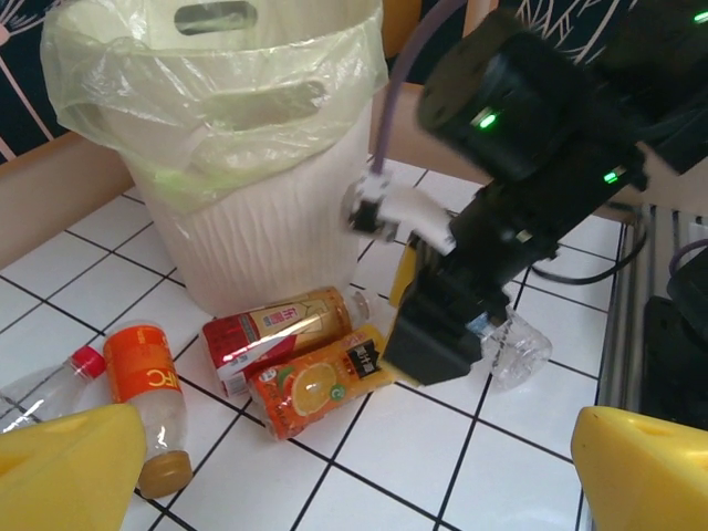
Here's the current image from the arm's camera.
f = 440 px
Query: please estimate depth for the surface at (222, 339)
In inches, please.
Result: About 15.7 in.
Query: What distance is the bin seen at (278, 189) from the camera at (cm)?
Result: The depth is 35.9 cm.
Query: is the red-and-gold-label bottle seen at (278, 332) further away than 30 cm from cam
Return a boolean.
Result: true
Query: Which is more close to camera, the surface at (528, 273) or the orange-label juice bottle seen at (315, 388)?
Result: Pretty sure it's the orange-label juice bottle seen at (315, 388).
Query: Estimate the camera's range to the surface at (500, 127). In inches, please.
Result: Close to 8.4 in.
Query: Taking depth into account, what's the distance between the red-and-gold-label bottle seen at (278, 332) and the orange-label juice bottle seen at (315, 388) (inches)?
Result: Approximately 2.6 in.
